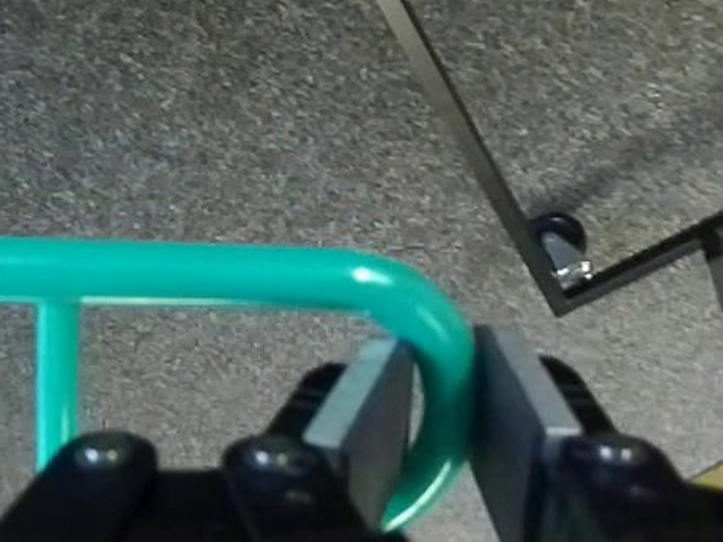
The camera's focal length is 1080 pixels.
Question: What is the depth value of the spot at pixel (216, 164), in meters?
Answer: Roughly 1.53 m.

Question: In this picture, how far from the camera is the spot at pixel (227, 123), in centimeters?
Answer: Close to 146 cm.

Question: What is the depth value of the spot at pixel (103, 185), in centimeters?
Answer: It's about 154 cm away.

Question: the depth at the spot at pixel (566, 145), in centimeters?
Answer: Estimated at 157 cm.

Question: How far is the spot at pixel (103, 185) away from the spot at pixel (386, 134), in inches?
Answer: 16 in or so.

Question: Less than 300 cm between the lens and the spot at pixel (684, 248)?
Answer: Yep

